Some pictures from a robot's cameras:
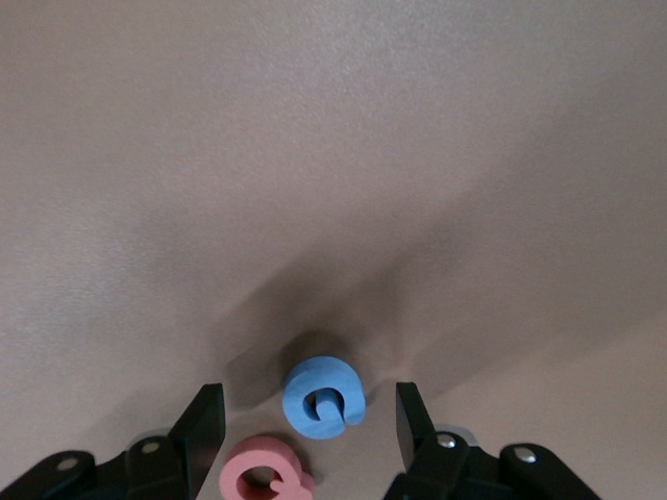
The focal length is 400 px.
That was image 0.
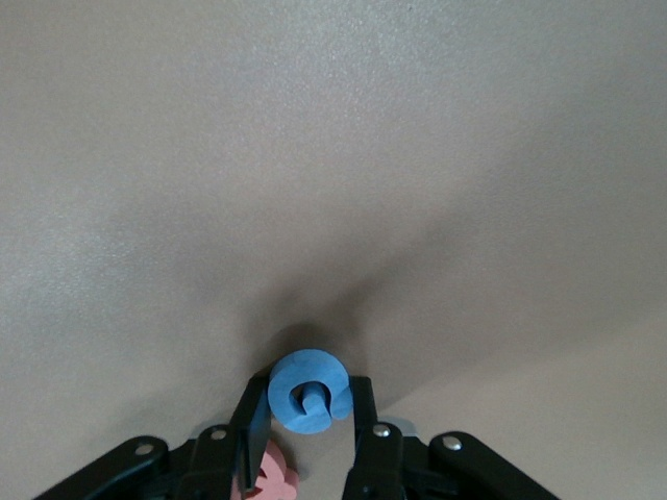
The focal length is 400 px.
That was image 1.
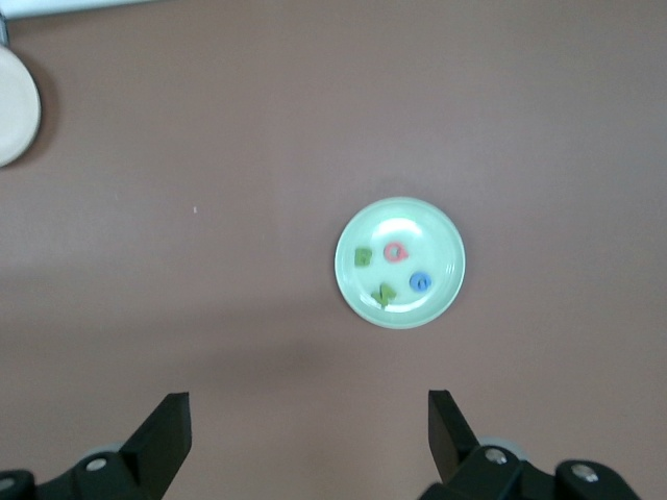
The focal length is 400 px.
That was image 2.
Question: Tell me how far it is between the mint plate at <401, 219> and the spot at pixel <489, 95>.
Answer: 23.1 cm

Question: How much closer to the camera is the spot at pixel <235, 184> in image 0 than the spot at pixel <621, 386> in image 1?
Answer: 2.4 cm

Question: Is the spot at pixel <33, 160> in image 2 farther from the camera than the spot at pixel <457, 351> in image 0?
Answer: Yes

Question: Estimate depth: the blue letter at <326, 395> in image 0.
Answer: 15.0 cm

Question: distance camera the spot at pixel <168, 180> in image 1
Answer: 13.6 cm

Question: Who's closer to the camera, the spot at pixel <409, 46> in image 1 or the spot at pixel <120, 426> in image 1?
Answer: The spot at pixel <409, 46> in image 1

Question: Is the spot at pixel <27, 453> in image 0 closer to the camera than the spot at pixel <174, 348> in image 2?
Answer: Yes

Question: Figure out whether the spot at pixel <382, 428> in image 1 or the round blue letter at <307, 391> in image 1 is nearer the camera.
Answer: The spot at pixel <382, 428> in image 1

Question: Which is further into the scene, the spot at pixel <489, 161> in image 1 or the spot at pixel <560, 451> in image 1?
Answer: The spot at pixel <560, 451> in image 1

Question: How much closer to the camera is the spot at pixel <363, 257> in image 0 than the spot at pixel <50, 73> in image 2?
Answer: 49.8 cm

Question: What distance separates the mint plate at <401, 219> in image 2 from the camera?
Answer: 63.0 cm

